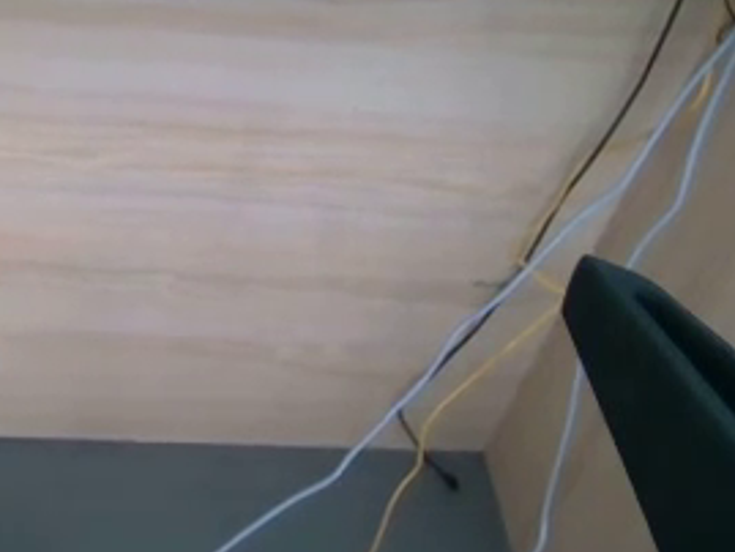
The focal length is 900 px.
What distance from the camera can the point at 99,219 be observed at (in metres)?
0.967

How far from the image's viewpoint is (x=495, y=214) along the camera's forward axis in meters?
1.068

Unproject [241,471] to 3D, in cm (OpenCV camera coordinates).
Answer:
(-17.1, 27.3, 124.3)

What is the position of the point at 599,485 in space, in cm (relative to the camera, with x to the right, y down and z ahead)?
(25.5, 24.0, 110.3)

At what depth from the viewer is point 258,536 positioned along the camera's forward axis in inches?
46.63

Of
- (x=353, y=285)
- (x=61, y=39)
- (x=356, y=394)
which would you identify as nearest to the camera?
(x=61, y=39)

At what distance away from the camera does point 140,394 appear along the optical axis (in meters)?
1.171

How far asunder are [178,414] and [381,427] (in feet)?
0.926

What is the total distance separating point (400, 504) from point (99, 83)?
71.3cm

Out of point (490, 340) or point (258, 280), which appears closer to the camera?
point (258, 280)

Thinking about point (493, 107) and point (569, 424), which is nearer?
point (493, 107)

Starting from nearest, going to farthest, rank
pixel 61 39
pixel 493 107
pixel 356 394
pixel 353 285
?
pixel 61 39
pixel 493 107
pixel 353 285
pixel 356 394

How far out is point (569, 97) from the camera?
3.222 feet

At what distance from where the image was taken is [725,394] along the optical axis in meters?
0.105

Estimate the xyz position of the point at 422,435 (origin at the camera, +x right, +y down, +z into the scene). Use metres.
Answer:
(0.073, 0.229, 1.320)

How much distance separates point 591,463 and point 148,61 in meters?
0.677

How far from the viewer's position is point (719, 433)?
9.9cm

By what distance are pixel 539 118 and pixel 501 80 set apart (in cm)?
6.5

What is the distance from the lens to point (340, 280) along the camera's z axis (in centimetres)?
109.6

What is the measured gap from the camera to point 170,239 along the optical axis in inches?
39.55

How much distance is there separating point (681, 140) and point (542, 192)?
139 mm

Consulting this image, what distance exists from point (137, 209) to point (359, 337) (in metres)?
0.344

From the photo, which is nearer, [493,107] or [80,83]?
[80,83]
